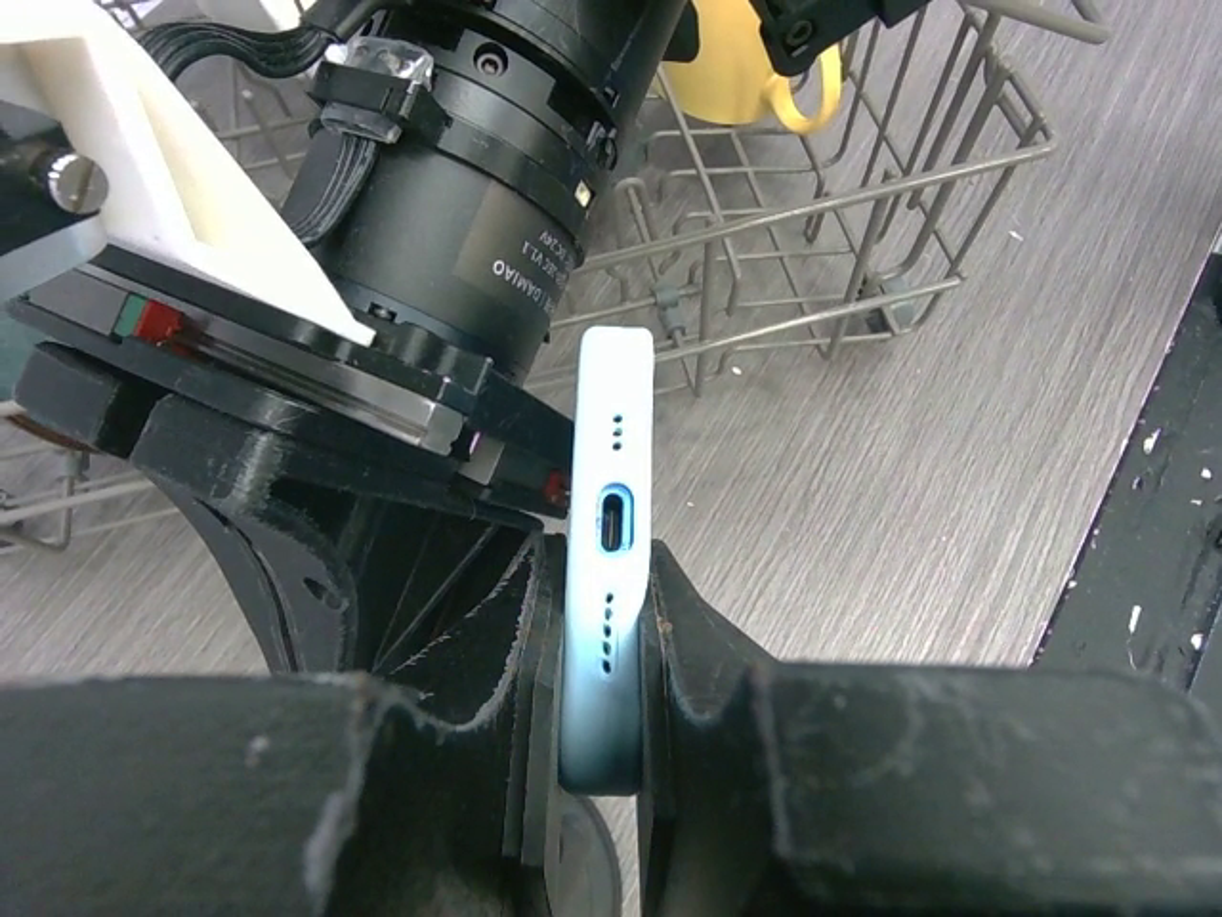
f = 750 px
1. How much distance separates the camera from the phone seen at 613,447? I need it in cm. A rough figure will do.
11 centimeters.
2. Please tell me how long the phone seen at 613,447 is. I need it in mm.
I make the phone seen at 613,447 about 69 millimeters.
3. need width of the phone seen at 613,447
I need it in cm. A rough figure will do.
1 centimeter or so.
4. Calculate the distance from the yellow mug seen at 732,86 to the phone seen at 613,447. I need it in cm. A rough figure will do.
About 34 centimeters apart.
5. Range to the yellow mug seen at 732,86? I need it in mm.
Around 390 millimeters.
